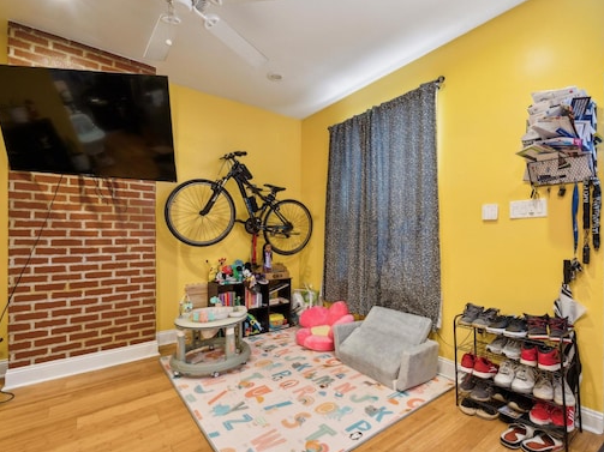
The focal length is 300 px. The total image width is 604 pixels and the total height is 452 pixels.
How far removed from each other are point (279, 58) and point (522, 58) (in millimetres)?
2014

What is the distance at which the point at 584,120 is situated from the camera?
165cm

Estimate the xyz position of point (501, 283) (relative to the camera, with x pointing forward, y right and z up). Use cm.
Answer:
(215, 149, -43)

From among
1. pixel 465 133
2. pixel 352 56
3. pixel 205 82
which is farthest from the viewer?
pixel 205 82

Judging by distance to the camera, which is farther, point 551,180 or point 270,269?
point 270,269

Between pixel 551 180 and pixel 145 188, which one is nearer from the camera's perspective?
pixel 551 180

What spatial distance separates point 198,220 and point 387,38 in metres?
2.67

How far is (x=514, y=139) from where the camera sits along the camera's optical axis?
2.10m

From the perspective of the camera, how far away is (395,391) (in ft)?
7.18

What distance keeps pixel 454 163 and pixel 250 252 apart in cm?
260

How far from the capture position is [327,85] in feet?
11.4

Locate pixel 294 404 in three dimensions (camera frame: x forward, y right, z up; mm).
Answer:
(2063, -40, -1235)

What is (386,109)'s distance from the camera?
3.01 m

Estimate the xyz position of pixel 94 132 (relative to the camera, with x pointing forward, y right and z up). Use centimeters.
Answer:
(246, -156, 71)

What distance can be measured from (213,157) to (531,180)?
320cm

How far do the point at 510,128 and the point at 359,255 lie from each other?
1.76 m

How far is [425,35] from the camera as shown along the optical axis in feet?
8.29

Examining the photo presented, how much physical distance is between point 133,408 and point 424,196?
275cm

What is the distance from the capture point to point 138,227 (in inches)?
123

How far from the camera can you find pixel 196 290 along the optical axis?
3.55 m

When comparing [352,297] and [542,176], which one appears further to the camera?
[352,297]

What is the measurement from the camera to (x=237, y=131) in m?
3.94

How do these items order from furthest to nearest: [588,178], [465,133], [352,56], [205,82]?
[205,82] > [352,56] > [465,133] > [588,178]
